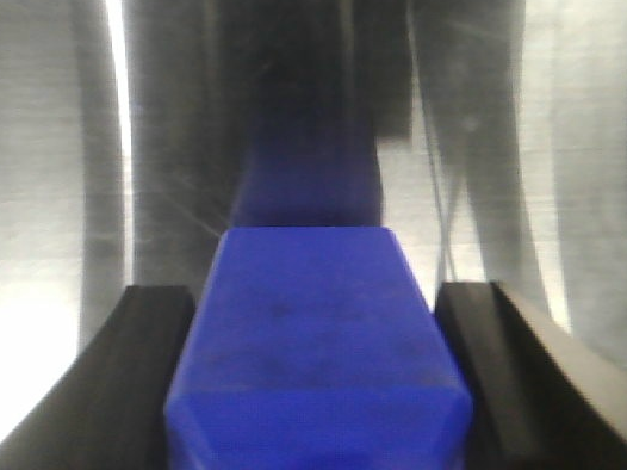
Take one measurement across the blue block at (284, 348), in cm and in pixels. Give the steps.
Actual span ≈ 3.8 cm
Opposite edges: (185, 348), (447, 348)
Span in pixels = 447 - 185 = 262 px
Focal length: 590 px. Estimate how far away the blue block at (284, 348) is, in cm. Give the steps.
Depth = focal length * actual span / span in pixels = 590 * 3.8 / 262 = 8.6 cm
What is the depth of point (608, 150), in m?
0.15
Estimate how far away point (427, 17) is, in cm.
14.7
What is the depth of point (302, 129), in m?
0.15
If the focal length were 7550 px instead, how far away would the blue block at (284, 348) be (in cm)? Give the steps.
Depth = focal length * actual span / span in pixels = 7550 * 3.8 / 262 = 109.5 cm
